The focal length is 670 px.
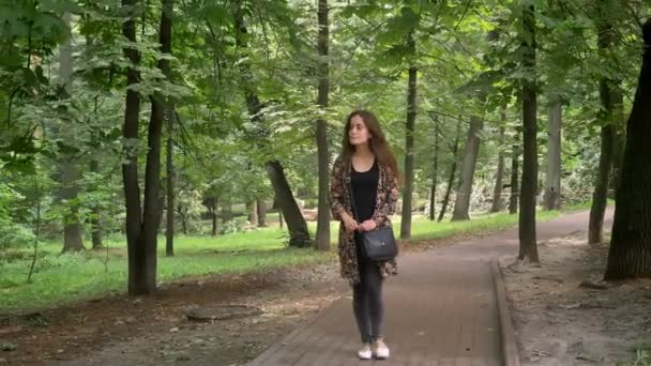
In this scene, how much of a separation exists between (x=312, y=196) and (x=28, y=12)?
4798cm

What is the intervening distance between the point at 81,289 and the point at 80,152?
603 centimetres

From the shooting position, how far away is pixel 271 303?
32.3 feet

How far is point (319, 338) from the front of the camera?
263 inches

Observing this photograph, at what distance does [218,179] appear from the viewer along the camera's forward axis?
72.1 ft

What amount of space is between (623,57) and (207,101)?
269 inches

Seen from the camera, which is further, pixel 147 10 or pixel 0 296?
pixel 0 296

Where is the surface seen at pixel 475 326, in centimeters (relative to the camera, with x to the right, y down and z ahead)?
(160, 153, 716)

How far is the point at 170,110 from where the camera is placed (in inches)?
410

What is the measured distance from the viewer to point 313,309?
894 cm

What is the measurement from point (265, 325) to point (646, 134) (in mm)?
5733

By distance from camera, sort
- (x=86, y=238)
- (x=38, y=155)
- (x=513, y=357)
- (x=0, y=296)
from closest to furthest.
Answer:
(x=513, y=357)
(x=38, y=155)
(x=0, y=296)
(x=86, y=238)

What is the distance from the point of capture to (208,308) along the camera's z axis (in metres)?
9.00

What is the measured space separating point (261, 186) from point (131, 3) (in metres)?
17.9

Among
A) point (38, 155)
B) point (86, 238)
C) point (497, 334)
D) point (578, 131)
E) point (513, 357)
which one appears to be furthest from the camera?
point (86, 238)

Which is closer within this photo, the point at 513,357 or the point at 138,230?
the point at 513,357

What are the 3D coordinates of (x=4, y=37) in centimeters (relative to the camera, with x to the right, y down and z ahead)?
(-208, -94, 437)

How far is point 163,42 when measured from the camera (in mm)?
10367

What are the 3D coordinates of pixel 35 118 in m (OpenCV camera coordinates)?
(-3.51, -0.79, 8.16)

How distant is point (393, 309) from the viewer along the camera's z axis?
8.37 metres

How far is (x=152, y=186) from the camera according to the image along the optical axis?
10648 millimetres

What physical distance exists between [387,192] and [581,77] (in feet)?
18.9
